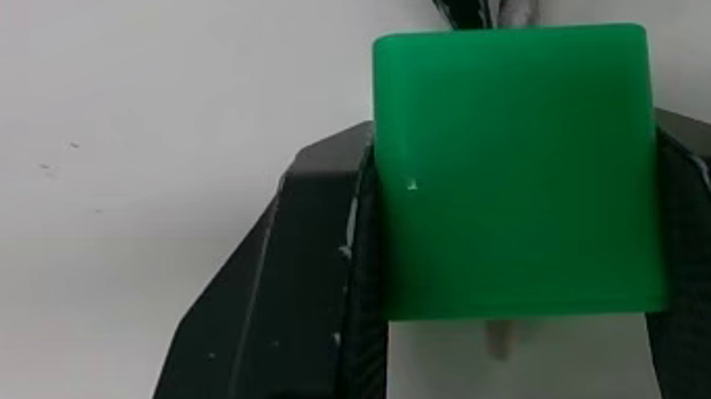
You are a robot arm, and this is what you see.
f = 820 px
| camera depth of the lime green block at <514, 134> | 3.2 in. |
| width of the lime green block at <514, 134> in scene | 1.1 in. |
